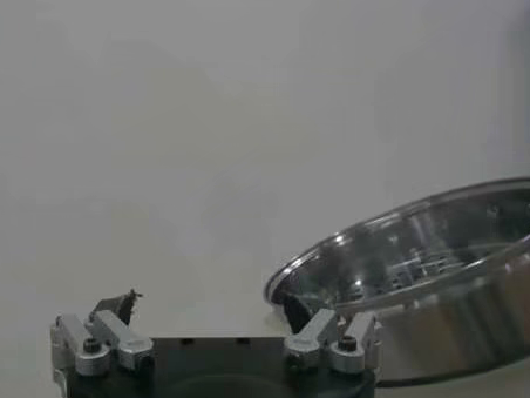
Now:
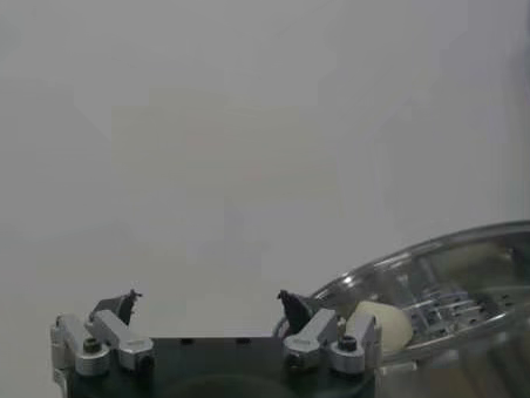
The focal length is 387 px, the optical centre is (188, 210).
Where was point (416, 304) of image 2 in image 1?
[404, 262]
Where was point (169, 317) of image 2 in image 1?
[164, 276]
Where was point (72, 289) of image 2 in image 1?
[69, 249]
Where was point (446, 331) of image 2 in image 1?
[430, 285]
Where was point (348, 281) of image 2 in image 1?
[339, 239]
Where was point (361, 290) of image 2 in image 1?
[351, 248]
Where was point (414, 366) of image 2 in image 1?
[400, 309]
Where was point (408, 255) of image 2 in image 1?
[398, 215]
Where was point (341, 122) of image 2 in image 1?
[338, 85]
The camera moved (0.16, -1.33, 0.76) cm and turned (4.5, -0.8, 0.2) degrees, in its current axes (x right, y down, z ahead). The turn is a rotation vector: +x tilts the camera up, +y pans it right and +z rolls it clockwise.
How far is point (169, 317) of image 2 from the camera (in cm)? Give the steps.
In image 1: (164, 276)
Lens distortion: small
Corrected for the turn = (164, 276) rotated by (-4.5, 0.8, -0.2) degrees = (169, 308)
Parallax in y = 308 - 317 = -9 px, too small to triangulate
Depth by eye ≈ 65.1 cm
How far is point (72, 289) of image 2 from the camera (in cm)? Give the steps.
In image 1: (69, 249)
Lens distortion: small
Corrected for the turn = (69, 249) rotated by (-4.5, 0.8, -0.2) degrees = (74, 280)
Parallax in y = 280 - 289 = -9 px, too small to triangulate
Depth by eye ≈ 63.7 cm
